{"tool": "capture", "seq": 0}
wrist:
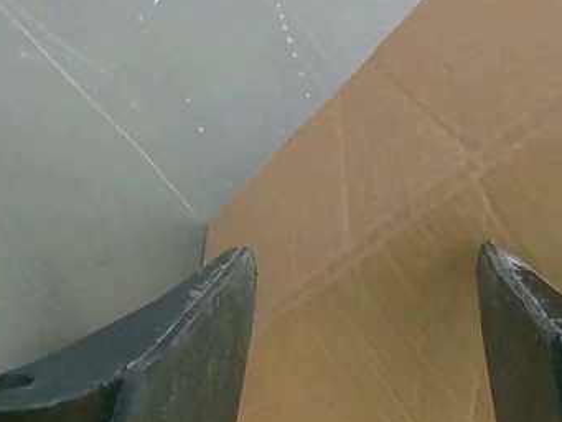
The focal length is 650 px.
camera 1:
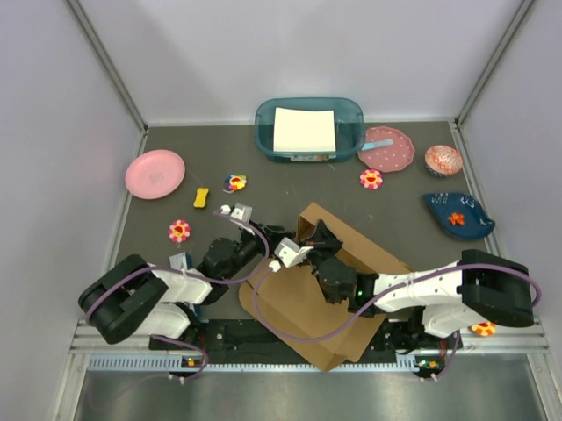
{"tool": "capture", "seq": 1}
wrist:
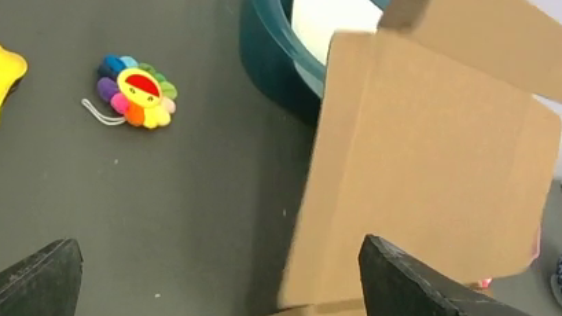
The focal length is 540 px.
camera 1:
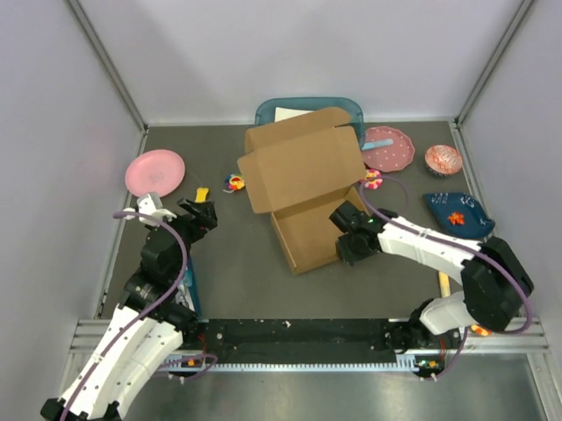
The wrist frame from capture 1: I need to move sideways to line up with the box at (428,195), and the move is 152 mm to the right.
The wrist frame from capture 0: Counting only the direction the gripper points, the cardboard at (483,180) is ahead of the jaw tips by 13 mm.
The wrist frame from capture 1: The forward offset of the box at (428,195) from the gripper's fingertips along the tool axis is 162 mm.
